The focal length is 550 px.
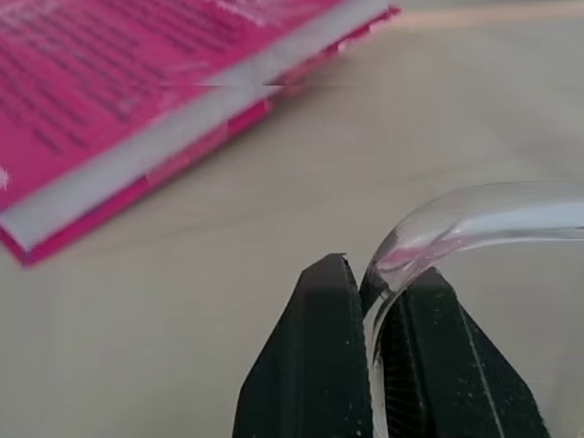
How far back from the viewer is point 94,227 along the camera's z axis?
21.5 centimetres

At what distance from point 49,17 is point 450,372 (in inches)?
10.95

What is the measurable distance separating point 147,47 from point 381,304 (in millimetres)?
208

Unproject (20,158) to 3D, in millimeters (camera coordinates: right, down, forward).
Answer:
(-98, -22, 201)

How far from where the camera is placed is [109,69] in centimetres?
23.8

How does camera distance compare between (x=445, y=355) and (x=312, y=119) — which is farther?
(x=312, y=119)

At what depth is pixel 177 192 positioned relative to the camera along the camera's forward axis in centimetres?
23.3

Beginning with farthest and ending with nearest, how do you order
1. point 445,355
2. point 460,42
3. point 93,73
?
point 460,42
point 93,73
point 445,355

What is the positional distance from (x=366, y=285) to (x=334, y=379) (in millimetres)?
23

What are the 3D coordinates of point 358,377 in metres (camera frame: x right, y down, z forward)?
(0.008, 0.018, 0.063)

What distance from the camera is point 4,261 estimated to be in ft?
0.658

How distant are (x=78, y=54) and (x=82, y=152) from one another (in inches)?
2.74

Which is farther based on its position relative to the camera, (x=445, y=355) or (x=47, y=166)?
(x=47, y=166)

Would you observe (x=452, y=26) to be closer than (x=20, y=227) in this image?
No

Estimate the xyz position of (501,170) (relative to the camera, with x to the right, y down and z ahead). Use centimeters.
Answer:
(9.1, -2.1, 23.6)

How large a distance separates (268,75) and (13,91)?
0.355 feet

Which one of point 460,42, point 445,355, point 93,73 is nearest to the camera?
point 445,355

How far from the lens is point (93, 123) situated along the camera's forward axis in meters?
0.213

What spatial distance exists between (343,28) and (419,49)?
9.0cm

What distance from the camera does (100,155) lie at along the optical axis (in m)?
0.205

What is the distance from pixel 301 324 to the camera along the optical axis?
0.228ft

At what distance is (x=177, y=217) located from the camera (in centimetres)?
22.0

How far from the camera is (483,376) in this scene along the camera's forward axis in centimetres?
6.4
